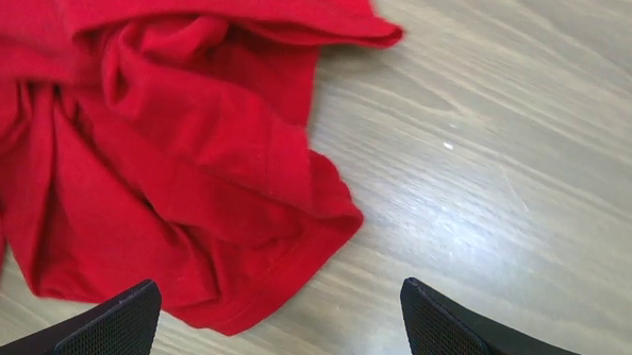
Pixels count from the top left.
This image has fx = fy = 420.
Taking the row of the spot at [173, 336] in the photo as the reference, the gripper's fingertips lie above it.
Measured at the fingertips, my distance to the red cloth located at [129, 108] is 9 cm.
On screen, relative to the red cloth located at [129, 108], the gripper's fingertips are lower.
